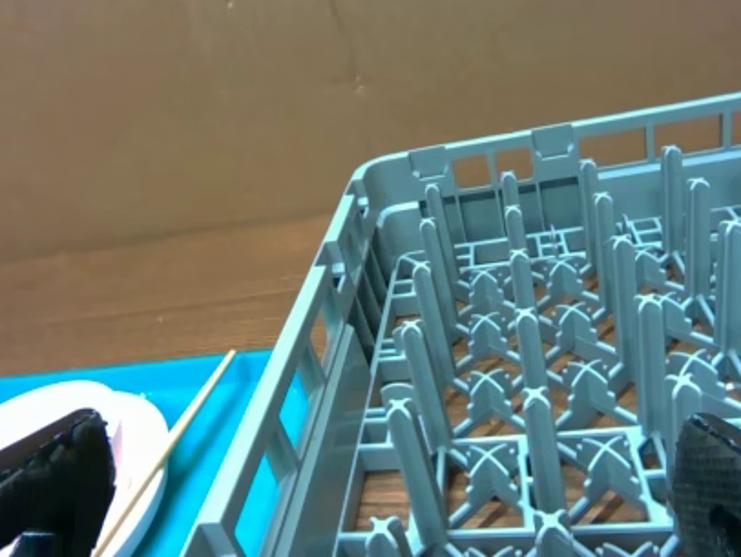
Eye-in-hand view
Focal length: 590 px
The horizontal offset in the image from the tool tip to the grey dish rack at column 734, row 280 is 17.5 cm to the right.
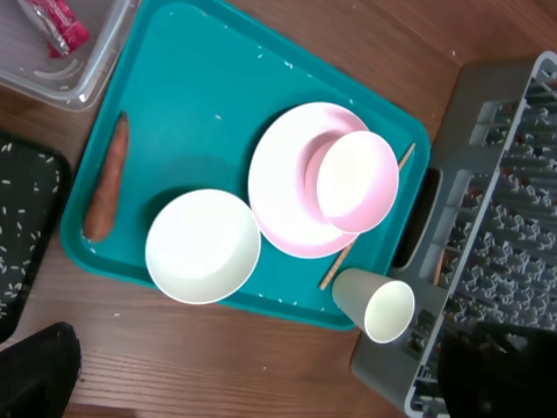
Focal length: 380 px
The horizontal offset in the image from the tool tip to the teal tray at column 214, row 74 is 4.9 cm to the left.
